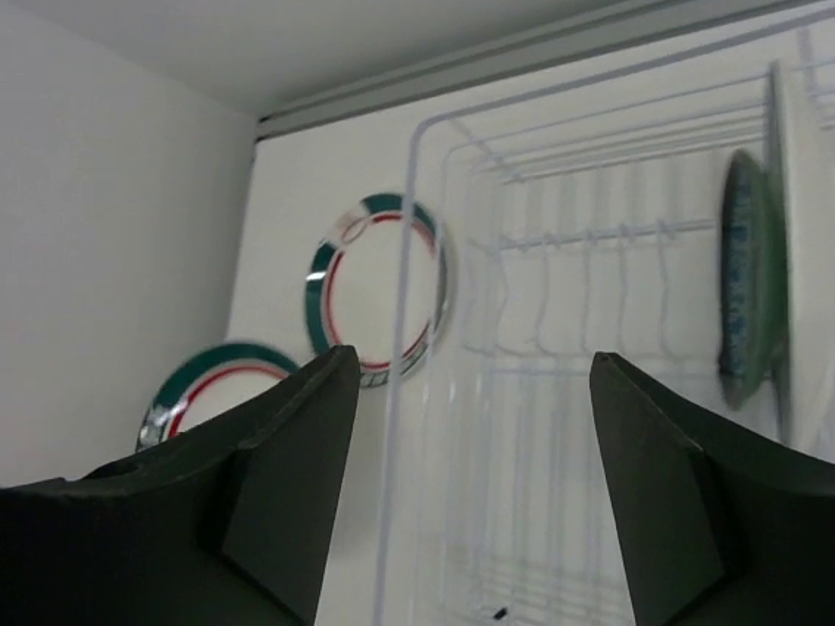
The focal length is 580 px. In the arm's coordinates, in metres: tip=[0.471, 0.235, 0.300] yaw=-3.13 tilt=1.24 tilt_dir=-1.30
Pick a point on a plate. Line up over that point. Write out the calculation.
Plate: pixel (227, 375)
Where the gripper would land: (749, 418)
Gap right in the image ≈ -0.378 m
Gap up in the image ≈ 0.046 m
Image right, in the arm's axes = (cos(yaw), sin(yaw)) = (cos(-3.13), sin(-3.13)) = (-1.000, -0.012)
Image up, in the arm's axes = (-sin(yaw), cos(yaw)) = (0.012, -1.000)
Move = gap right × image right + gap up × image up = -0.378 × (-1.000, -0.012) + 0.046 × (0.012, -1.000) = (0.379, -0.041) m
Goal = tip + move = (0.471, 0.235) + (0.379, -0.041) = (0.850, 0.194) m
Distance to move = √(0.379² + (-0.041)²) = 0.381 m
Already lined up (within 0.02 m)? 0.381 ≥ 0.02, so no
